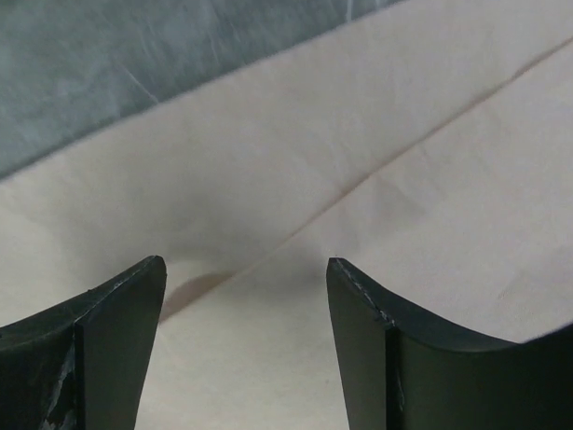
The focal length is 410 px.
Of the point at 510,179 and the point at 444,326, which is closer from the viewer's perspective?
the point at 444,326

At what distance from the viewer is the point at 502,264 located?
0.639ft

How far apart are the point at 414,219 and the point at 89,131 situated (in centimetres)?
13.6

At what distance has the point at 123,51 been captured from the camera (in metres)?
0.139

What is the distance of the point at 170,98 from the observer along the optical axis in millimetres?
146

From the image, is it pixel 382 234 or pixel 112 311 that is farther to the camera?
pixel 382 234

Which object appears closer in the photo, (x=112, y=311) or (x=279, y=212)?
(x=112, y=311)

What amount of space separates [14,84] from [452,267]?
0.191 metres

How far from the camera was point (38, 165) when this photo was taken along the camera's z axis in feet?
0.457

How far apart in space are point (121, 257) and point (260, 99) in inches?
3.19

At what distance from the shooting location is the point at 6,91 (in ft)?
0.435

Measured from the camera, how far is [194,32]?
0.471 ft

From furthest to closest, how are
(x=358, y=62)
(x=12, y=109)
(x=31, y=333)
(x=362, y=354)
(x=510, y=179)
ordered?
(x=510, y=179)
(x=358, y=62)
(x=12, y=109)
(x=362, y=354)
(x=31, y=333)

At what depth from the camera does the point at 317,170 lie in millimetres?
164

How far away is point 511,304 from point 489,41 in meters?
0.121

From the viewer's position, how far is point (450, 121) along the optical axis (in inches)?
6.85

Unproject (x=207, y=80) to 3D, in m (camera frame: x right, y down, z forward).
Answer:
(-0.030, -0.050, 0.148)

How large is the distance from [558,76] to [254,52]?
13.4 centimetres

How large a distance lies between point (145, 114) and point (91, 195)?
3.6 cm

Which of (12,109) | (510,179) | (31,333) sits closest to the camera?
(31,333)

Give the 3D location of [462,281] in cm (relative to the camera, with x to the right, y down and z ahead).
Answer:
(8.1, 3.1, 19.2)

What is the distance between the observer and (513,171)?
0.610ft

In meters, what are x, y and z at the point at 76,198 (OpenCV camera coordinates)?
(-0.078, -0.006, 0.144)
